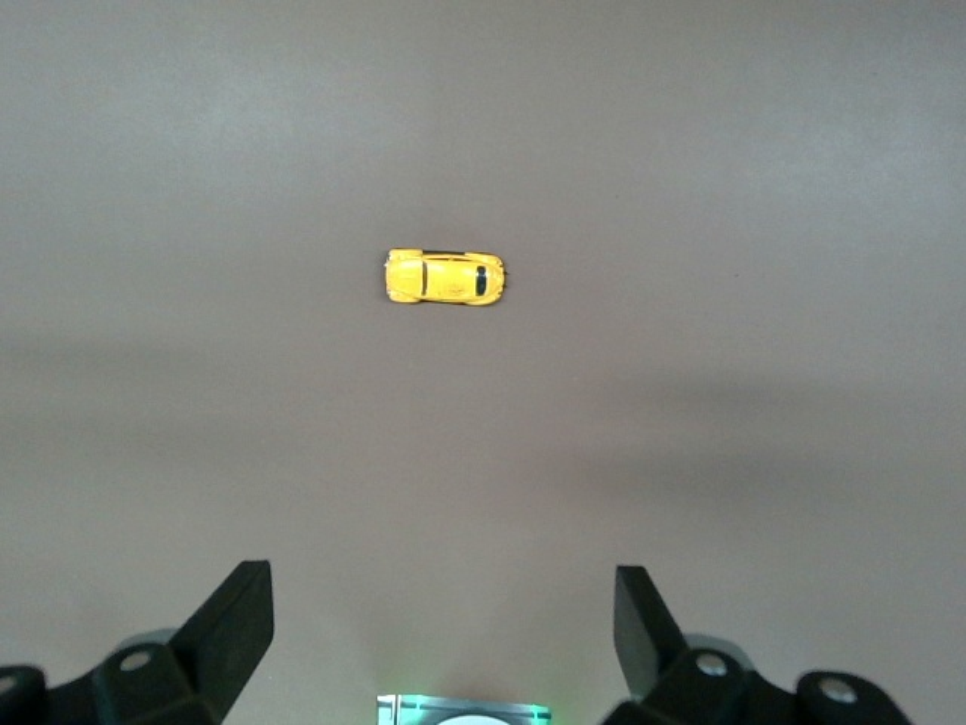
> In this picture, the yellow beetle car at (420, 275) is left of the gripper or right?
left
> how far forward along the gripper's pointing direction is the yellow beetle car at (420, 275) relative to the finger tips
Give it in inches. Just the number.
14.1
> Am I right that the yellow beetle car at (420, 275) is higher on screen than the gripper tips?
yes
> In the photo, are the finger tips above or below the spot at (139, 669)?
above
